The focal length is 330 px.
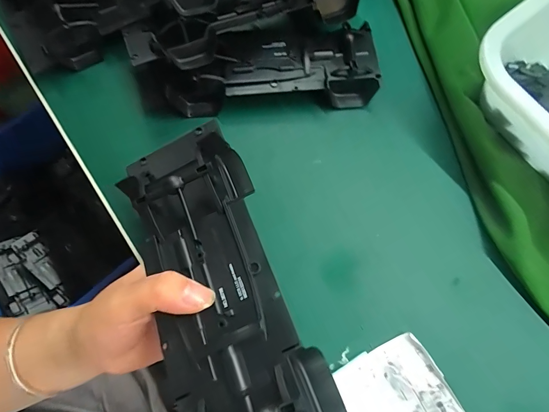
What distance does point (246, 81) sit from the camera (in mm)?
265

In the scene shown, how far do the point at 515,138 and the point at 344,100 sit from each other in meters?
0.13

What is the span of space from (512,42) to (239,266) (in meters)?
0.28

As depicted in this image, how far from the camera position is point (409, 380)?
215mm

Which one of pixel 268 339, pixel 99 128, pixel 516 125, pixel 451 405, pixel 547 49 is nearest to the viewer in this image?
pixel 268 339

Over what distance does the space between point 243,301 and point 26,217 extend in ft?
2.73

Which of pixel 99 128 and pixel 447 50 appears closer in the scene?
pixel 447 50

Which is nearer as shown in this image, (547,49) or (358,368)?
(358,368)

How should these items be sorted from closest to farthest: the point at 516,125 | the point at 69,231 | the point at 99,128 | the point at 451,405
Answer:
the point at 451,405, the point at 516,125, the point at 99,128, the point at 69,231

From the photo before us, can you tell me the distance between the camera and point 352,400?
0.678ft

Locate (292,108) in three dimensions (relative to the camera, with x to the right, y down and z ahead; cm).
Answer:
(1.5, -8.1, 27.0)

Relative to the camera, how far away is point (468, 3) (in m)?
0.29

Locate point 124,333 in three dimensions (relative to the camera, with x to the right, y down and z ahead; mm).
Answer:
(-79, 67, 173)

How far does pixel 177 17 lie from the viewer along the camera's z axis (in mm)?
232

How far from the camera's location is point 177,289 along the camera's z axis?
0.532ft

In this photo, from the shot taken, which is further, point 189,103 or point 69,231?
point 69,231

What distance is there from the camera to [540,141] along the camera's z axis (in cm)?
23.6

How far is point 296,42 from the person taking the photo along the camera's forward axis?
0.903 feet

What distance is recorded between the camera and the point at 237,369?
0.496 feet

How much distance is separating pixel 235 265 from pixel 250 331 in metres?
0.04

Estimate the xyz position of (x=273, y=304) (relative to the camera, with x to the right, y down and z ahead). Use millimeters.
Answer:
(0, 48, 160)

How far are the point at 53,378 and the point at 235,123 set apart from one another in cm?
22.3

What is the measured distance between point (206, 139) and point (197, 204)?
0.132ft
